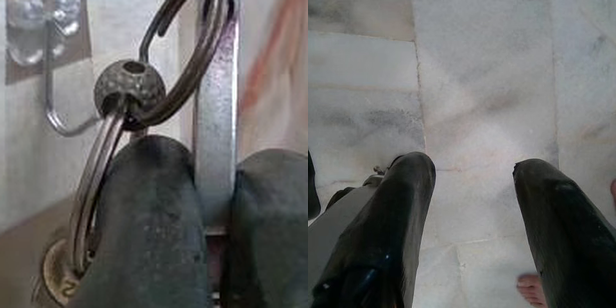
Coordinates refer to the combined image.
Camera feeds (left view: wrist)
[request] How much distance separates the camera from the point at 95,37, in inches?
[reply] Approximately 5.9 in.
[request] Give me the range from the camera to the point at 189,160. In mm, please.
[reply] Close to 94 mm.
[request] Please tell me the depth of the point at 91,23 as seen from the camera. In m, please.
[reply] 0.147 m, roughly.
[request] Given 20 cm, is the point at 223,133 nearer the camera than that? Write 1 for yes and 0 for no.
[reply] 1
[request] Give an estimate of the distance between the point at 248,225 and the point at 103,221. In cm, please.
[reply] Close to 1.8 cm.
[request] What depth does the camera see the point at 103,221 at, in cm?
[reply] I'd say 8.1 cm.
